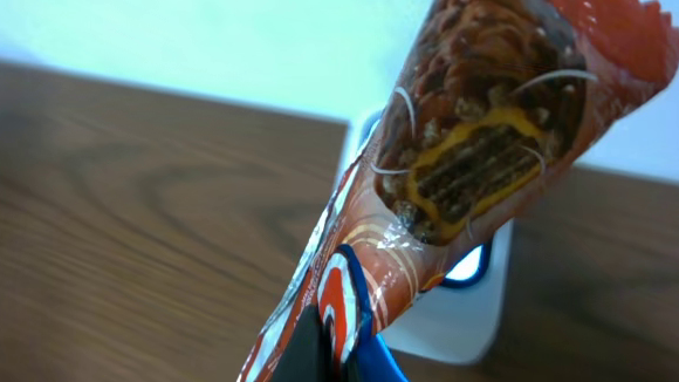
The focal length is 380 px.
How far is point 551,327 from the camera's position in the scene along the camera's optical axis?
224 mm

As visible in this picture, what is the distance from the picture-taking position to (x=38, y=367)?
22.8 cm

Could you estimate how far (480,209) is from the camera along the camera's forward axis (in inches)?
2.88

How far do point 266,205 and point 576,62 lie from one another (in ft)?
0.772

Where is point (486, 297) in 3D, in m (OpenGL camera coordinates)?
(0.090, -0.065, -0.235)

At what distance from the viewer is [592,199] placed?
26.6 cm

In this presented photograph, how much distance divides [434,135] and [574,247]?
227mm

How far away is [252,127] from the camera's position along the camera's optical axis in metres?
0.321

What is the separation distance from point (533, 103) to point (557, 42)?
0.011m

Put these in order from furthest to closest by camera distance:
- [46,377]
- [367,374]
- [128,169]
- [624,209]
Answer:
[128,169] → [624,209] → [46,377] → [367,374]

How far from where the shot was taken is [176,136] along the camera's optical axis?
0.323 m

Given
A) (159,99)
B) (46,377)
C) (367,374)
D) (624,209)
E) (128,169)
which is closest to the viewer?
(367,374)

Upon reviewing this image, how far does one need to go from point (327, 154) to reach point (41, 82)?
31.5 cm

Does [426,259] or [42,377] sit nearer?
[426,259]

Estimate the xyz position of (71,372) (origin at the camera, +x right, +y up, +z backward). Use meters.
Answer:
(-0.166, -0.112, -0.226)

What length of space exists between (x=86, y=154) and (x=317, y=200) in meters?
0.212

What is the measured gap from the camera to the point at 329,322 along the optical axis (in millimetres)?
81

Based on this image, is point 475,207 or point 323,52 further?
point 323,52

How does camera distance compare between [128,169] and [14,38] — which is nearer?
[128,169]

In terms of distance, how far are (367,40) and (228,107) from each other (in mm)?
150

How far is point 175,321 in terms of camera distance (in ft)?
0.783

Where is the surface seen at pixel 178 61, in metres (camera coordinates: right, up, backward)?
(-0.134, 0.108, -0.312)

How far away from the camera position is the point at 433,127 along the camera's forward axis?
71 mm
